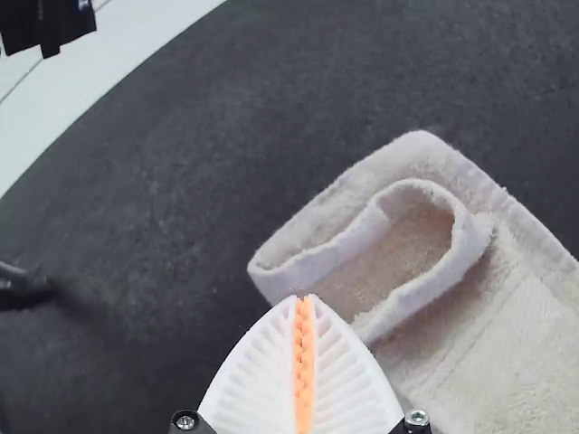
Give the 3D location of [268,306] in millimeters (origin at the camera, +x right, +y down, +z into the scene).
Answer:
(-14, 40, 252)

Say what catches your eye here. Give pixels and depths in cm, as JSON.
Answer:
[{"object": "towel", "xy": [507, 335], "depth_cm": 18.7}]

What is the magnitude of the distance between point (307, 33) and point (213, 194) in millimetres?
143

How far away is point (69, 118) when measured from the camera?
421 millimetres

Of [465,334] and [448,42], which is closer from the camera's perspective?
[465,334]

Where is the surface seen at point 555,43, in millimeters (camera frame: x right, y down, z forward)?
(170, -121, 262)

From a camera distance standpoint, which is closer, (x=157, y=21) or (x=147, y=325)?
(x=147, y=325)

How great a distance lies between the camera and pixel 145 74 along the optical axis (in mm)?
401

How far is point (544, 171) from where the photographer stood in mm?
230

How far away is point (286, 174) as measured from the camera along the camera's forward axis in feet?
0.950

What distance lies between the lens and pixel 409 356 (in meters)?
0.194

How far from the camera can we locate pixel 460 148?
25.5cm

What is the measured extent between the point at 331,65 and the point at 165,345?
0.208 m

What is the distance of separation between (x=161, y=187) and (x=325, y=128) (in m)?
0.116

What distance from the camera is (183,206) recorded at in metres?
0.308

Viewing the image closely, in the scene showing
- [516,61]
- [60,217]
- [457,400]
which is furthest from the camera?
[60,217]

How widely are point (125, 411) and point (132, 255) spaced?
103mm

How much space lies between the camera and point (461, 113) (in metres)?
0.265
